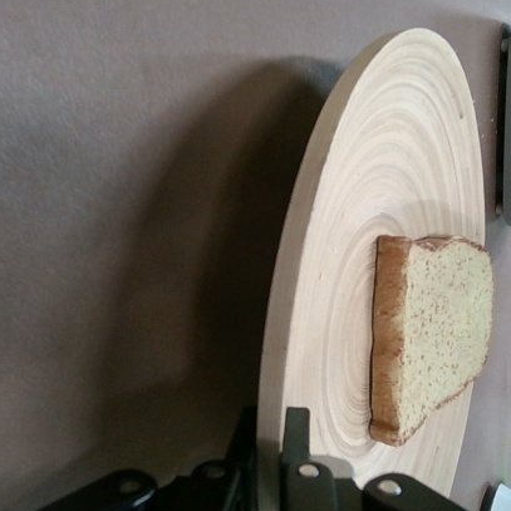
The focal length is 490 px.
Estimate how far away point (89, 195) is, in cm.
13.5
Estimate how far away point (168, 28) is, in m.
0.15
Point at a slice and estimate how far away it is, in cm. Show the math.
Location: (432, 301)
Opposite edges: (430, 413), (434, 237)
Span in pixels = √((434 − 430)² + (413 − 237)²) = 176 px
Real span ≈ 10.7 cm
Depth = focal length × real span ÷ span in pixels = 490 × 10.7 ÷ 176 = 29.8 cm
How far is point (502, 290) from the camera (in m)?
0.69
